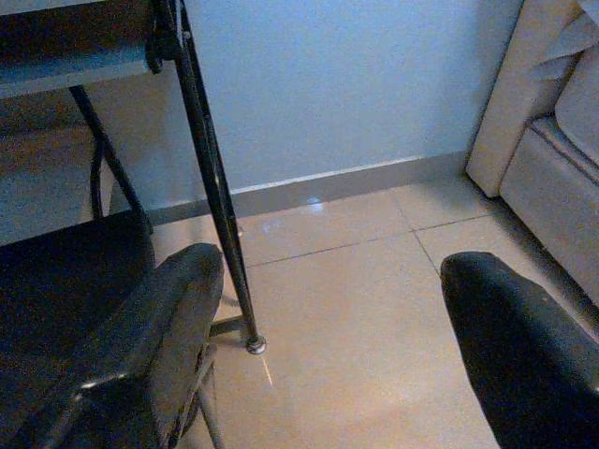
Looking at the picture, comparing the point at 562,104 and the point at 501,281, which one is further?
the point at 562,104

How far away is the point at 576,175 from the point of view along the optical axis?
885 millimetres

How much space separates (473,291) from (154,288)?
6.8 centimetres

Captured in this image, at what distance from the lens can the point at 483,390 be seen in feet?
0.260

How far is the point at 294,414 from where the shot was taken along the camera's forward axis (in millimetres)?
845

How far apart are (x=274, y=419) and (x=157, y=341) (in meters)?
0.882

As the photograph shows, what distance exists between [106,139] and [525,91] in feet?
3.337

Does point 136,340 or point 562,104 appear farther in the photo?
point 562,104

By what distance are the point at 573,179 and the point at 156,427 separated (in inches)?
42.22

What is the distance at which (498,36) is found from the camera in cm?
93.4

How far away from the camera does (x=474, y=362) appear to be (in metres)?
0.084

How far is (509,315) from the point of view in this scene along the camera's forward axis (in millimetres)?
71

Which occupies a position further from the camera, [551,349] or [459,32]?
[459,32]

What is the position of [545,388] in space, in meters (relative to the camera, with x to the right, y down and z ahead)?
(0.039, 0.026, 0.061)

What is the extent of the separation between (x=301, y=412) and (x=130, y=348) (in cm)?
88.2

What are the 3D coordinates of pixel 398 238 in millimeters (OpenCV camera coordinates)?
(274, 36, 1080)

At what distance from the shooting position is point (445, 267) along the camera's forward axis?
0.326 ft

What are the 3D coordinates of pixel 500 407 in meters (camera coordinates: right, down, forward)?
(0.038, 0.035, 0.073)

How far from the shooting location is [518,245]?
3.539 ft

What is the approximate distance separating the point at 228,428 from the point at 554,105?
1.108 meters

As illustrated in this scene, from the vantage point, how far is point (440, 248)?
1.090 meters
